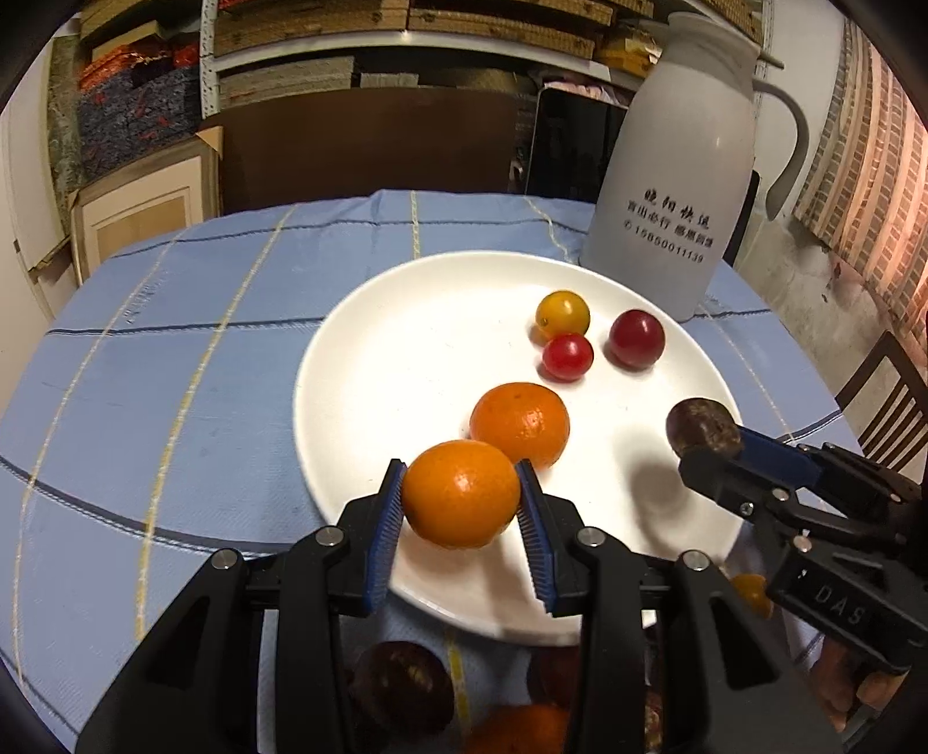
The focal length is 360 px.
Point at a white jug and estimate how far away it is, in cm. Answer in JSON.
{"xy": [678, 176], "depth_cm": 20.7}
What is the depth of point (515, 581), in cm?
13.2
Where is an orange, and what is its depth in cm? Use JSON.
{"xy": [462, 493], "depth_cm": 9.8}
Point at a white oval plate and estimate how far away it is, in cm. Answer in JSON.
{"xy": [394, 370], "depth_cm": 20.6}
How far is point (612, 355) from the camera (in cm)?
23.8
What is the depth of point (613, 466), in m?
0.18
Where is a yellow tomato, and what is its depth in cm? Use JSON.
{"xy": [562, 312], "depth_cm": 21.7}
